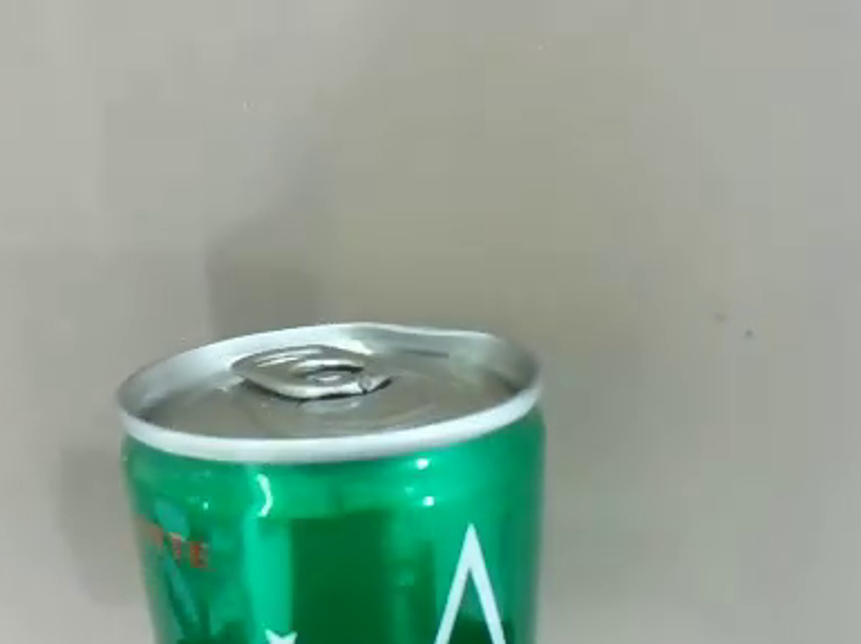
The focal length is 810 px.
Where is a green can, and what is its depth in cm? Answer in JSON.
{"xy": [336, 479], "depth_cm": 8.3}
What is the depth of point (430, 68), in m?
0.113
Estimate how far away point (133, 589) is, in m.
0.172
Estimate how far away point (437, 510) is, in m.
0.086
